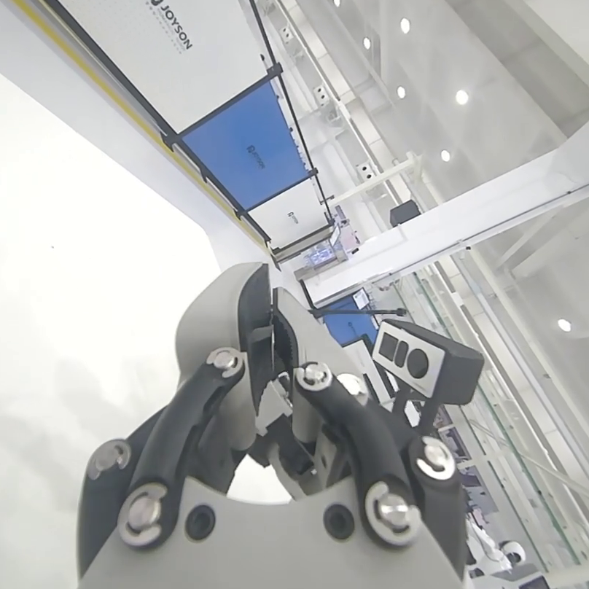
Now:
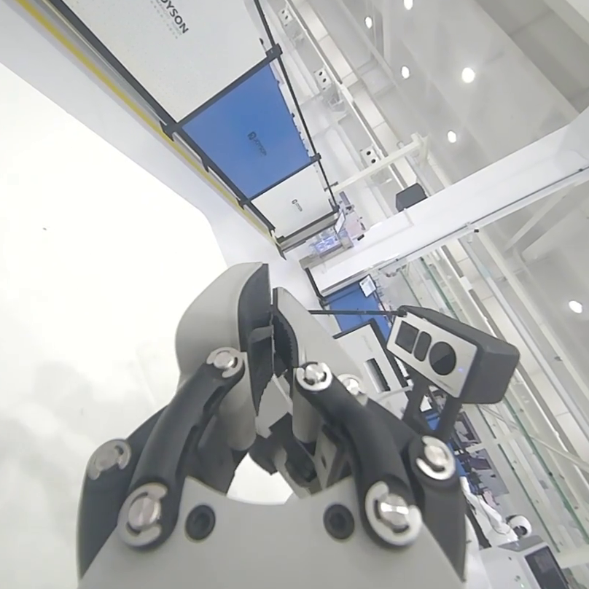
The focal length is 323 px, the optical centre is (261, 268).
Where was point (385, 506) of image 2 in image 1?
on the gripper
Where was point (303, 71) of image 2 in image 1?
[302, 87]
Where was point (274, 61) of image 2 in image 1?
[274, 78]
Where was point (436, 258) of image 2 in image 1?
[428, 273]
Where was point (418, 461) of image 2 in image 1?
on the gripper
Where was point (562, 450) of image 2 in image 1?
[551, 469]
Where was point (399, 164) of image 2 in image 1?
[394, 180]
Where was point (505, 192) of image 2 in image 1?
[496, 211]
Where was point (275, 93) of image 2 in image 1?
[274, 108]
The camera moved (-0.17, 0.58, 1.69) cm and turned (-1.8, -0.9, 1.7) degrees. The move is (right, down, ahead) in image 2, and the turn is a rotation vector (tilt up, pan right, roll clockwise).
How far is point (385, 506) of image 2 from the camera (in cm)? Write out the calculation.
Same point in image 1: it moves with the camera, so can't triangulate
Depth: about 5.6 cm
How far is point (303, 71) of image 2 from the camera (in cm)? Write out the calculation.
Same point in image 1: (302, 87)
Lens distortion: small
Corrected for the turn = (302, 87) rotated by (1.8, 0.9, -1.7) degrees = (302, 72)
Disparity in x = 302 - 303 = -1 px, too small to triangulate
Depth: about 452.4 cm
